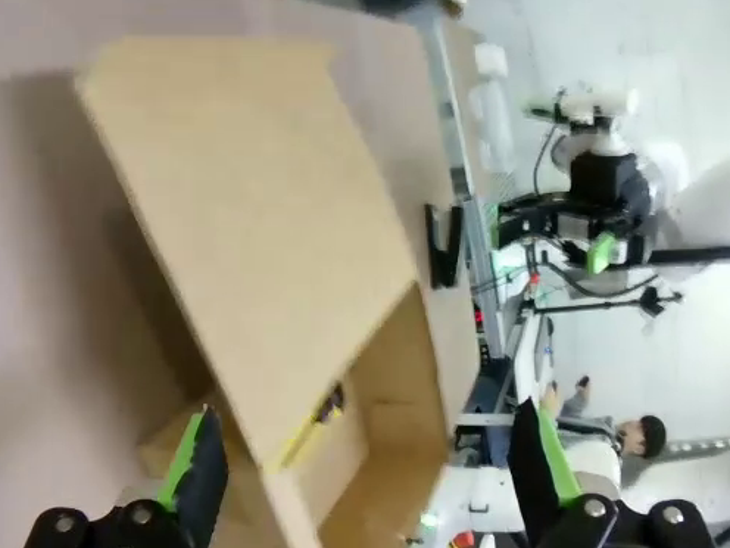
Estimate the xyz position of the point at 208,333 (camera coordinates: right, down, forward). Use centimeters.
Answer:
(-6.3, 2.4, 20.9)

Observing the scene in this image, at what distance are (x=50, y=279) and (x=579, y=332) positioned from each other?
3408mm

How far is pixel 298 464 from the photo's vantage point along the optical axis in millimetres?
400

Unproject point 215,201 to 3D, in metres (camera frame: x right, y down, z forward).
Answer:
(-0.066, -0.032, 0.229)

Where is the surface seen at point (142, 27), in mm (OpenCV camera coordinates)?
(-137, -153, 286)

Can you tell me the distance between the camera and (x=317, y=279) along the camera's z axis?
291 mm

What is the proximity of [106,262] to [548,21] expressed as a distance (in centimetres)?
291.9

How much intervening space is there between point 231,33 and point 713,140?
3008 millimetres

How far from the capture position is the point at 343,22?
0.546m

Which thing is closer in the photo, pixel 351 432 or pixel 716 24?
pixel 351 432

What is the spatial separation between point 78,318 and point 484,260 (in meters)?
1.595

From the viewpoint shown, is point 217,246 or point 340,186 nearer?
point 217,246

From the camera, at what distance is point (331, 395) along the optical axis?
17.49 inches

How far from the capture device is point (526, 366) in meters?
1.996

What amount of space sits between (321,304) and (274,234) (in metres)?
0.049

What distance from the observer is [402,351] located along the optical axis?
45.8 cm

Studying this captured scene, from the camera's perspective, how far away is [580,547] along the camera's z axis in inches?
3.41

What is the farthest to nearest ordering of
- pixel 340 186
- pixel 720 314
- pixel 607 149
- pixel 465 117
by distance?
pixel 720 314
pixel 465 117
pixel 607 149
pixel 340 186

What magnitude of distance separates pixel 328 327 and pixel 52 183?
165 millimetres

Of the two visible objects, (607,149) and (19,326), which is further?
(607,149)

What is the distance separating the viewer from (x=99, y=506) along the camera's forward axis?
23.4cm

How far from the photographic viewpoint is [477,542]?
112.5 centimetres

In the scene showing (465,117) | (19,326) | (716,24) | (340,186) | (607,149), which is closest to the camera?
(19,326)
